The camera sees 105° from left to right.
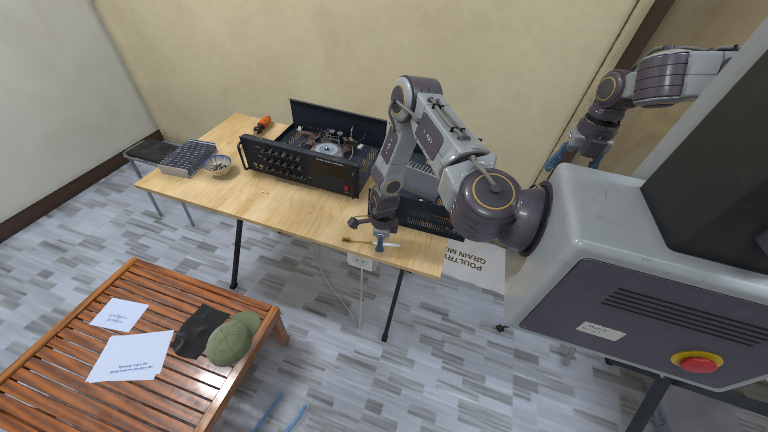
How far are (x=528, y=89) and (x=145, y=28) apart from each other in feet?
7.016

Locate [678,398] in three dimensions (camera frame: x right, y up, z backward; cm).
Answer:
(127.2, -78.8, -128.6)

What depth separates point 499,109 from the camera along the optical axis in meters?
1.348

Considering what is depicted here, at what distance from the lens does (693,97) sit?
0.427 metres

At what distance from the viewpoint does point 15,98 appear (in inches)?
61.12

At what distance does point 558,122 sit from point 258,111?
1665 mm

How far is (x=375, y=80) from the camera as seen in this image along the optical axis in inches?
57.56

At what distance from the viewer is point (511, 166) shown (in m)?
1.513

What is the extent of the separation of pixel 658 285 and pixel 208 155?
4.252ft

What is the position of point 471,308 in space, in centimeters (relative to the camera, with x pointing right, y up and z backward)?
(46.5, -49.1, -158.2)

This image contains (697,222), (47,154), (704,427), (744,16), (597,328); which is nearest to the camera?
(697,222)

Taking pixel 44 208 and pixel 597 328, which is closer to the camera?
pixel 597 328

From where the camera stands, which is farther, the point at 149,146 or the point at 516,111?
the point at 149,146

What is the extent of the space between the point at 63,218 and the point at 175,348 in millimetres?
1464

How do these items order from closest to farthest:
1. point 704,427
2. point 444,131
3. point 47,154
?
point 444,131 < point 704,427 < point 47,154

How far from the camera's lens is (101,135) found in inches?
77.79

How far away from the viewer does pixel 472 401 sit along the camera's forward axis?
4.204ft

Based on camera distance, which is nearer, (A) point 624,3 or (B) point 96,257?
(A) point 624,3

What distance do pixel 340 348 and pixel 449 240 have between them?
92.2cm

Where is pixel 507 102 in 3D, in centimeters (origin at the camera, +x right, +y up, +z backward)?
(54.6, 50.2, -131.7)

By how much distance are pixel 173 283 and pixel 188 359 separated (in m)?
0.348

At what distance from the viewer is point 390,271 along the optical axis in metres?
1.703

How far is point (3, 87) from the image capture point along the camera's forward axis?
1502mm
